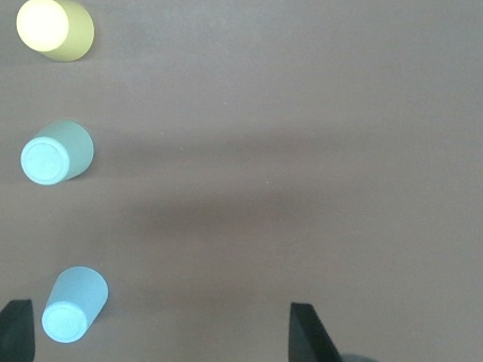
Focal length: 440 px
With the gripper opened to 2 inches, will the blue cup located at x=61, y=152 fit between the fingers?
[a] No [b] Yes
a
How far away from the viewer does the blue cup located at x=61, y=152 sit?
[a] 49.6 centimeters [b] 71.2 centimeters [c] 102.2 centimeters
a
